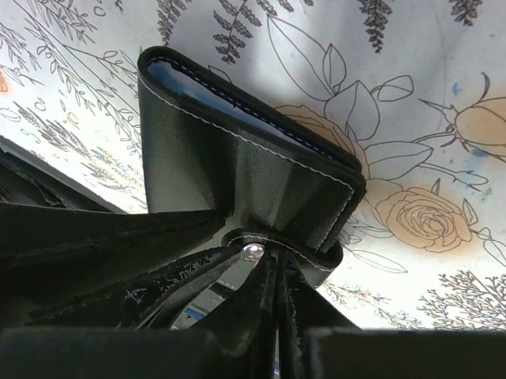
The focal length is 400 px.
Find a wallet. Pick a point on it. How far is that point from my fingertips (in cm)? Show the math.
Where the fingertips would meet: pixel (277, 258), depth ≈ 14.9 cm
Wallet: pixel (234, 160), depth ≈ 12.2 cm
Forward = object depth − fingertip depth = 12.2 − 14.9 = -2.7 cm
Right of the fingertips ≈ -1.3 cm
Down from the fingertips ≈ -3.3 cm
Total distance = √(forward² + right² + down²) = √((-2.7)² + (-1.3)² + (-3.3)²) = 4.5 cm
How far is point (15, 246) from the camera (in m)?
0.086
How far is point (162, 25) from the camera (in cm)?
11.7
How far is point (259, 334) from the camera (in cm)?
7.5
